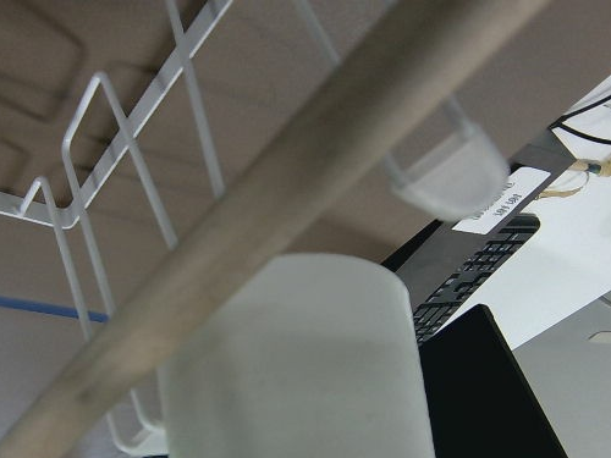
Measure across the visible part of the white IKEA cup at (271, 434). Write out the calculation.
Physical size ≈ 6.0 cm
Endpoints: (169, 450), (427, 411)
Apparent size = √((427 - 169)² + (450 - 411)²) = 261 px
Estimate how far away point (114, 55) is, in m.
0.243
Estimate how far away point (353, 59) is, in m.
0.074
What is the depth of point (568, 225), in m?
0.718
